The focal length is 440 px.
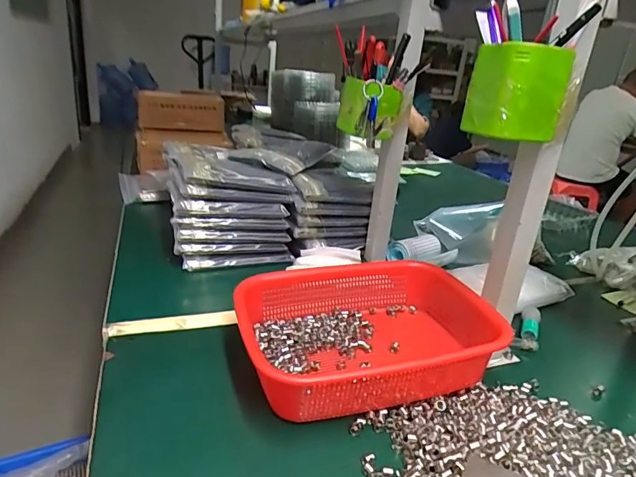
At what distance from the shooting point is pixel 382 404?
0.45 meters

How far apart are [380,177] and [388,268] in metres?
0.20

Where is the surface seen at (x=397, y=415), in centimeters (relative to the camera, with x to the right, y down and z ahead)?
(8.1, 17.9, 44.2)

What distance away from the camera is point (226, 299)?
77.1 cm

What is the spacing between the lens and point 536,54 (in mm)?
375

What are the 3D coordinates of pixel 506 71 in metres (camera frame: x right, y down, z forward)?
(0.168, -0.148, 0.388)

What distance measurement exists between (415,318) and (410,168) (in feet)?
3.74

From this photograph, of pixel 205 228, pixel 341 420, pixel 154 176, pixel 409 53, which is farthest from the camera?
pixel 154 176

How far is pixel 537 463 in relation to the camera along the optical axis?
0.36 m

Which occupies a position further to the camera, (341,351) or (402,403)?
(341,351)

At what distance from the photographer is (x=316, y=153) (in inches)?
35.69

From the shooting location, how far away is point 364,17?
945mm

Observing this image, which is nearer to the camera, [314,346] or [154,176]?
[314,346]

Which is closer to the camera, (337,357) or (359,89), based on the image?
(337,357)

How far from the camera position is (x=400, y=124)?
707 mm

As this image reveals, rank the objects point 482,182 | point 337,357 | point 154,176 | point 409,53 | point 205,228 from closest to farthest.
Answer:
point 337,357 < point 409,53 < point 205,228 < point 154,176 < point 482,182

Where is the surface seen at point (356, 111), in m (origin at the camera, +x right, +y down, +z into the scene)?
(0.059, -0.197, 0.677)

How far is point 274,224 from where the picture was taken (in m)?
0.76

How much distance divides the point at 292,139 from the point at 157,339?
0.83 m

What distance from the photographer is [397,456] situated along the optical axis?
16.01 inches

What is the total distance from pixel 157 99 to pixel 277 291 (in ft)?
3.94

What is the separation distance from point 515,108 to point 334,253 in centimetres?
43.4

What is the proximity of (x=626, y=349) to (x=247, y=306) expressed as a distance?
575 mm
